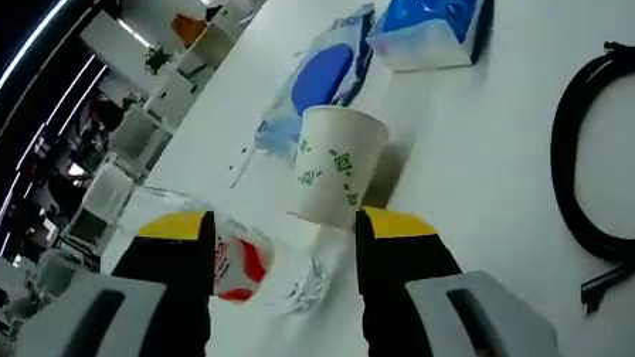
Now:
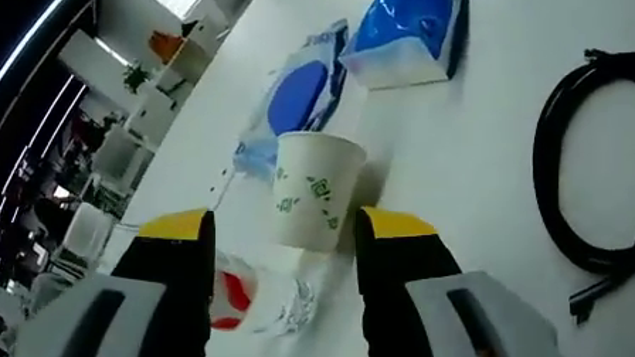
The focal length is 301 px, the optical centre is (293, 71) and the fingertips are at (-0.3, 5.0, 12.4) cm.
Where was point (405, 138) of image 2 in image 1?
[428, 121]
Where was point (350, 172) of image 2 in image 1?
[373, 149]
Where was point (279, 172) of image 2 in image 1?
[303, 144]
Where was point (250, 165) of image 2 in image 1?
[271, 142]
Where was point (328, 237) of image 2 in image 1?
[346, 213]
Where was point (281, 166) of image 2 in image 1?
[305, 139]
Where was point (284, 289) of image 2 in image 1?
[298, 265]
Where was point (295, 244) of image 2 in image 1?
[314, 218]
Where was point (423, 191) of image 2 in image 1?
[443, 174]
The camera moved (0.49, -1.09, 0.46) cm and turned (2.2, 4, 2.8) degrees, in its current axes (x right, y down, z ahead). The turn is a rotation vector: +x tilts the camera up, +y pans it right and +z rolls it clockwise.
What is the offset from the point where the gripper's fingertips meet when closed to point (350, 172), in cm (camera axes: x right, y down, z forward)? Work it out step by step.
Match in image 1: (373, 149)
Lens distortion: too large to triangulate
Depth: about 21.1 cm
Right of the camera: about 4.3 cm
Down from the camera: about 7.4 cm
From the fingertips = (right, down, depth) - fingertips = (4.3, 7.4, 21.1) - (-0.3, 5.0, 12.4) = (4.6, 2.4, 8.7) cm
Would closing now pinch that exact spot? no
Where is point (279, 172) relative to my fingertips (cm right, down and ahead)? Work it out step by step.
Match in image 1: (303, 144)
Lens distortion: too large to triangulate
Depth: about 21.9 cm
Right of the camera: about -1.0 cm
Down from the camera: about 7.6 cm
From the fingertips = (right, down, depth) - fingertips = (-1.0, 7.6, 21.9) - (-0.3, 5.0, 12.4) = (-0.7, 2.6, 9.5) cm
Would closing now pinch that exact spot? no
